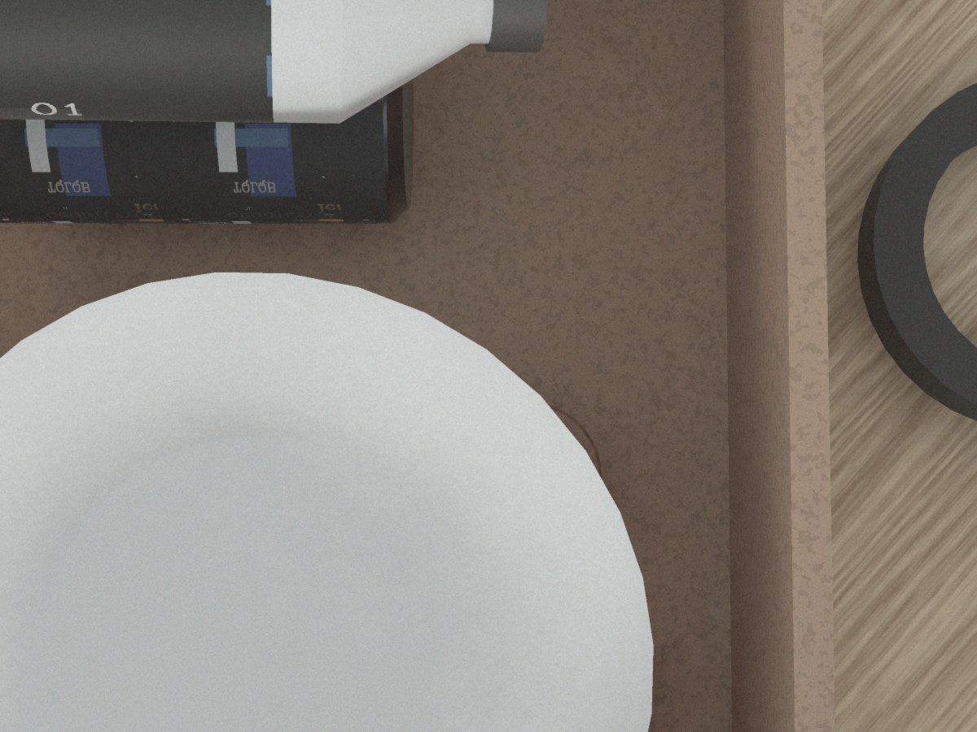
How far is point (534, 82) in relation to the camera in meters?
0.550

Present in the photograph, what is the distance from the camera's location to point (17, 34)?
41.7cm

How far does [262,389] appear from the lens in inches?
17.04

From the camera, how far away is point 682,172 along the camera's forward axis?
21.51 inches

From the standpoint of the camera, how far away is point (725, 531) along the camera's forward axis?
535 mm

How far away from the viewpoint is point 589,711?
0.435 metres

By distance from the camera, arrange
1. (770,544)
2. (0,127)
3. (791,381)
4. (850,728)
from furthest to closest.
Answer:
(850,728)
(0,127)
(770,544)
(791,381)

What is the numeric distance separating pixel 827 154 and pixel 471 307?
0.385 ft

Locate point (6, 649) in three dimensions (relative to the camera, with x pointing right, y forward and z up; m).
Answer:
(-0.119, 0.447, -0.070)

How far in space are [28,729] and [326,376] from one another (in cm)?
11.8

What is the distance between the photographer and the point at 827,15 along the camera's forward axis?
0.554m

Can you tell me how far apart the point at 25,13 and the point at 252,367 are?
0.096m

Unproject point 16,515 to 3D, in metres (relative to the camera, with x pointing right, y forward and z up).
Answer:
(-0.114, 0.439, -0.036)

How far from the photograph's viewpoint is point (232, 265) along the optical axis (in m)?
0.545

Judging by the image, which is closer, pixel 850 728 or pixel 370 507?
pixel 370 507

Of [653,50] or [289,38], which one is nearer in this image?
[289,38]

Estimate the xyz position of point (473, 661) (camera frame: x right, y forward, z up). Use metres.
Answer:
(-0.004, 0.445, -0.073)

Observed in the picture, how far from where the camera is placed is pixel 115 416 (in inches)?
17.11

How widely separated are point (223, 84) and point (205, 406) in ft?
0.252

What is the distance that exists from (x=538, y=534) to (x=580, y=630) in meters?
0.025

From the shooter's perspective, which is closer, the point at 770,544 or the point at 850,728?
the point at 770,544

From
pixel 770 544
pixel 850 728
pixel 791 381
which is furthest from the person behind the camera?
pixel 850 728

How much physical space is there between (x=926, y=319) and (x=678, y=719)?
5.36 inches
